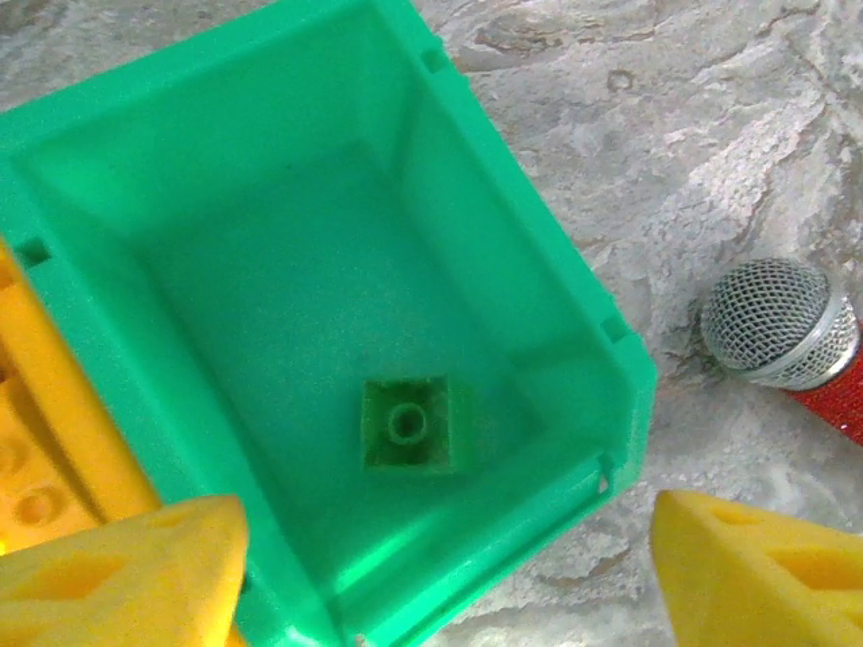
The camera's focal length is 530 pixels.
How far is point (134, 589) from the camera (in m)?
0.062
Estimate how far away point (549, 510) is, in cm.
16.7
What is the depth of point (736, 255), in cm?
24.0
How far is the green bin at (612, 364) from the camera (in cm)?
15.6
